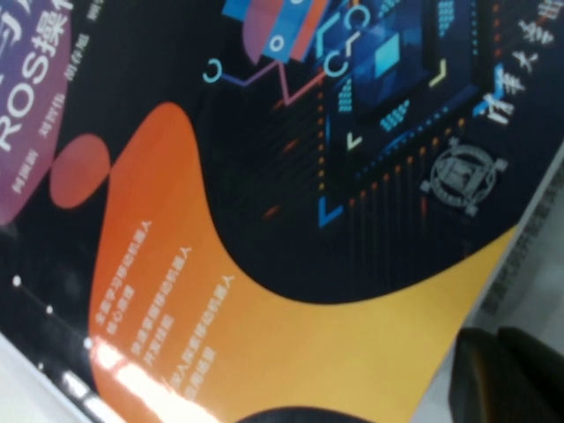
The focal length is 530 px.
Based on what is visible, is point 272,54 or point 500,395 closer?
point 500,395

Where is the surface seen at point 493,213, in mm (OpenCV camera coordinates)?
(45, -2, 114)

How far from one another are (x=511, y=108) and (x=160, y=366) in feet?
0.36

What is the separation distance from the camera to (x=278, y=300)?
134 mm

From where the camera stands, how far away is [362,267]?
125mm

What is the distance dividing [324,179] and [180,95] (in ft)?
0.17

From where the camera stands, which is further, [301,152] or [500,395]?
[301,152]

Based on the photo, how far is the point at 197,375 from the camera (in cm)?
14.4

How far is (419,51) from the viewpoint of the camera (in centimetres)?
12.2

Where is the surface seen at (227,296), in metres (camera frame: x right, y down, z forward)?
(-0.014, 0.019, 0.141)

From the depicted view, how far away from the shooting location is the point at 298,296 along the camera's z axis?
0.432 feet

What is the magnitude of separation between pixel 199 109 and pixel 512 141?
80mm

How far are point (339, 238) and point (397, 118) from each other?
0.03m

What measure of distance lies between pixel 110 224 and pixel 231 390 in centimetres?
6.1

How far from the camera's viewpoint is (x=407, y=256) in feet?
0.40

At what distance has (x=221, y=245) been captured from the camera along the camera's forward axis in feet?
0.47

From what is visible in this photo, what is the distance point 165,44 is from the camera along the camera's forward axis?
0.502ft

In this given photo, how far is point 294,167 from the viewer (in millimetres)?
133

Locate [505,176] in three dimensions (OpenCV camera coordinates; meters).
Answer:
(0.047, -0.010, 0.114)
